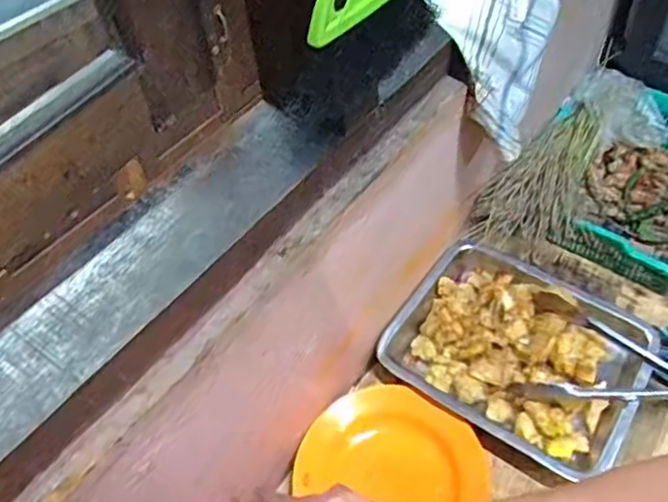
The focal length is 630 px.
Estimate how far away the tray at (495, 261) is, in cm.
81.4
